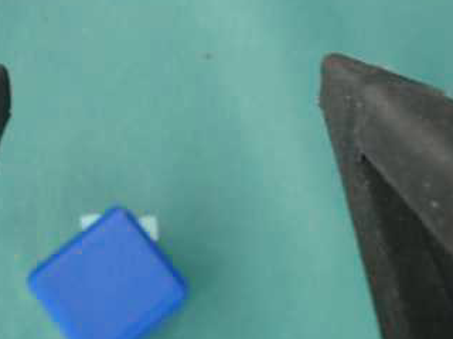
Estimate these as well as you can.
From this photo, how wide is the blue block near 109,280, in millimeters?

37 mm.

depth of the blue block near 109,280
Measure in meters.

0.276 m.

